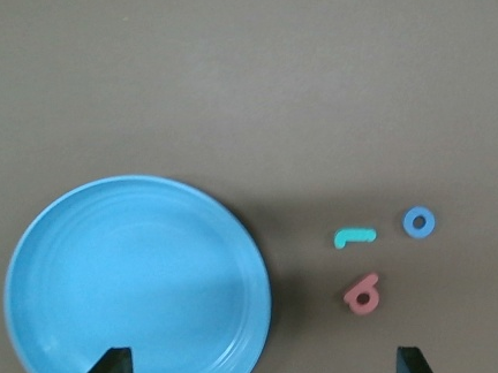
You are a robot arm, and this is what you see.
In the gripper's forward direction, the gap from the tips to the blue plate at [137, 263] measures 19 centimeters.
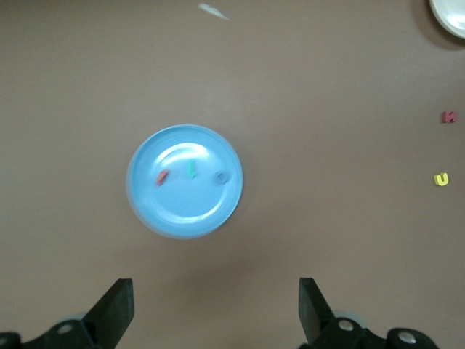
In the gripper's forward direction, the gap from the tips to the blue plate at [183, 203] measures 35 centimeters.
